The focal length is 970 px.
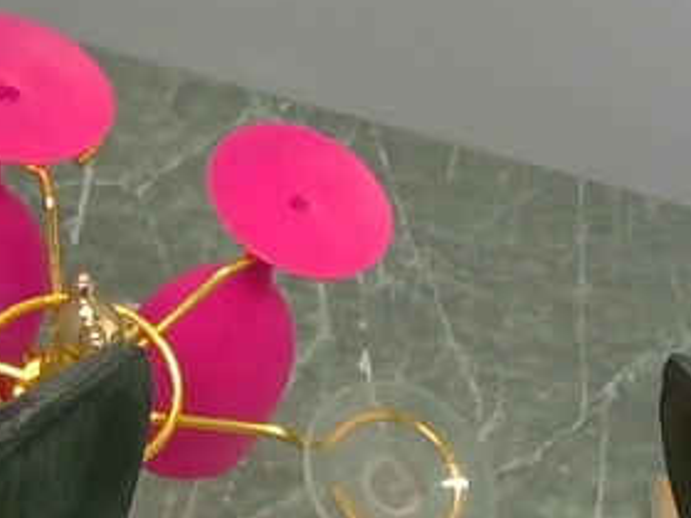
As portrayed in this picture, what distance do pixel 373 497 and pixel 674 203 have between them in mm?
838

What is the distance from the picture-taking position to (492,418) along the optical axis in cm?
75.5

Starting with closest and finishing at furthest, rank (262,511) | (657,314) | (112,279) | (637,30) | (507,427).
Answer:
(262,511) → (112,279) → (507,427) → (637,30) → (657,314)

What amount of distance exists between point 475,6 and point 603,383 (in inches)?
13.65

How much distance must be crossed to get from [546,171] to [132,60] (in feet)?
1.399

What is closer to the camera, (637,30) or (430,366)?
(430,366)

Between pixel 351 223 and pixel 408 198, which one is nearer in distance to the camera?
pixel 351 223

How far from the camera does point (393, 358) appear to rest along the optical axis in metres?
0.756

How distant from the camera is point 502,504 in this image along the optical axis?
0.707m

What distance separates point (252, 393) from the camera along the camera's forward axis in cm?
42.3

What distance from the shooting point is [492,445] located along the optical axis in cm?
74.0

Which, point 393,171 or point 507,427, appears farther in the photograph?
point 393,171

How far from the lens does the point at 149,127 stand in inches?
32.03

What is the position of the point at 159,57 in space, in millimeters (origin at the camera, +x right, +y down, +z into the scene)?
(-163, -178, 865)

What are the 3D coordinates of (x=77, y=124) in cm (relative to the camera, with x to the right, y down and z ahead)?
(-9.6, -4.9, 35.5)

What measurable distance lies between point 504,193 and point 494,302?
0.146m

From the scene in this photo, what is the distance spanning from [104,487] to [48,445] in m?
0.021

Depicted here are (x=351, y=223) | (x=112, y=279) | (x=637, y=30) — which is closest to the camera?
(x=351, y=223)

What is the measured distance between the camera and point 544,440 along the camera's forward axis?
76.1 cm

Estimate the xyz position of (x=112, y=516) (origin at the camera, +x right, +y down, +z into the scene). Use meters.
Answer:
(-0.033, 0.036, 0.138)

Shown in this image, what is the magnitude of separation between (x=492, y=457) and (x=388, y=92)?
0.361 m

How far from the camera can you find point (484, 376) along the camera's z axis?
782 mm

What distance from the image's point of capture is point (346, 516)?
0.298 metres
